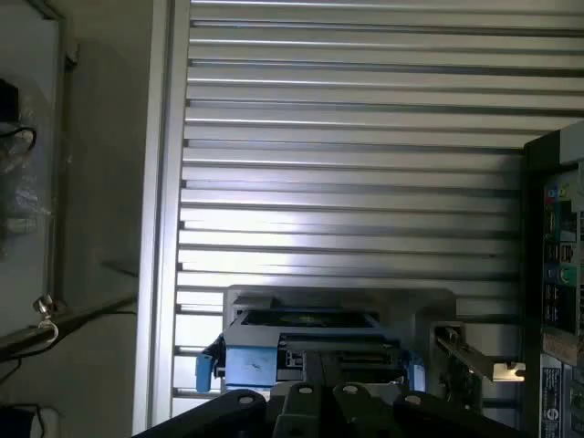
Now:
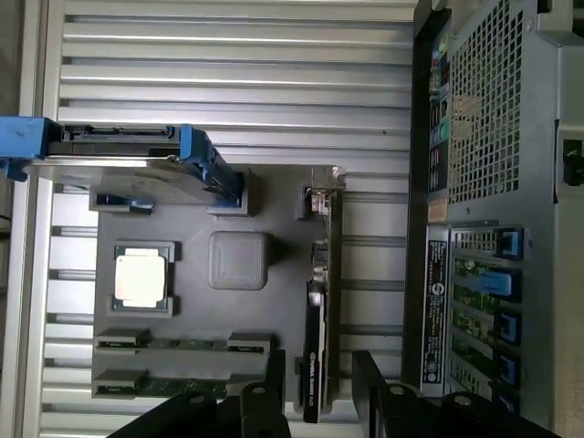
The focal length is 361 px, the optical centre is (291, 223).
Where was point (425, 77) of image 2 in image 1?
[538, 210]
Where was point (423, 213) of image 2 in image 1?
[538, 341]
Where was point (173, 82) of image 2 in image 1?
[289, 206]
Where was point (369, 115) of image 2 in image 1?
[477, 239]
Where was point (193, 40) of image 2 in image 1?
[308, 164]
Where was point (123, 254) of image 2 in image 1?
hidden
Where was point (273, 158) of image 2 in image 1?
[387, 281]
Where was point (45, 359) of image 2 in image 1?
out of view
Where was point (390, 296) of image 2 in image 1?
[499, 413]
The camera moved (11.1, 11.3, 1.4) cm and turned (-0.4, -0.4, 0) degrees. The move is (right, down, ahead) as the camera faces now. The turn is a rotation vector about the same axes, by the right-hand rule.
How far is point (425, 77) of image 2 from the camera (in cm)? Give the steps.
Same point in image 1: (538, 210)
Lens distortion: small
Without the rotation = (538, 210) rotated by (0.4, 0.4, 0) degrees = (542, 207)
Shift in y = 207 − 77 = 130 px
Pixels from centre = 207 − 223 = -16 px
Depth = (focal length × move down − pixels from centre × move ahead) / shift = (361 × 11.3 − (-16) × 1.4) / 130 = (4079.3 − (-22.4)) / 130 = 4101.7 / 130 = 31.6 cm
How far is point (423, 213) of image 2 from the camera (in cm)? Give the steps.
Same point in image 1: (538, 341)
Lens distortion: small
Without the rotation = (538, 341) rotated by (0.4, 0.4, 0) degrees = (541, 339)
Shift in y = 339 − 213 = 126 px
Pixels from centre = 339 − 223 = 116 px
Depth = (focal length × move down − pixels from centre × move ahead) / shift = (361 × 11.3 − 116 × 1.4) / 126 = (4079.3 − 162.4) / 126 = 3916.9 / 126 = 31.1 cm
